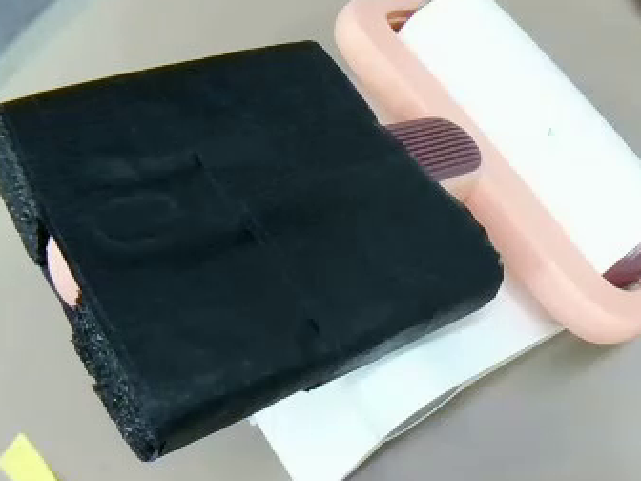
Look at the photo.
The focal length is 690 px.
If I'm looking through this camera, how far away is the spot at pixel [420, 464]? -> 23.0 centimeters
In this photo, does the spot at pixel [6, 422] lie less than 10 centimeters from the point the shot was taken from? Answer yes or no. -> no
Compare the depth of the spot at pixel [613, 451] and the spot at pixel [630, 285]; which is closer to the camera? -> the spot at pixel [630, 285]
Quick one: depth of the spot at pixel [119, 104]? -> 14.6 centimeters
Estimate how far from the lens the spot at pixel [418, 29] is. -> 20.7 centimeters
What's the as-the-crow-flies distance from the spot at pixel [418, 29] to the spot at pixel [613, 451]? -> 15.4 centimeters
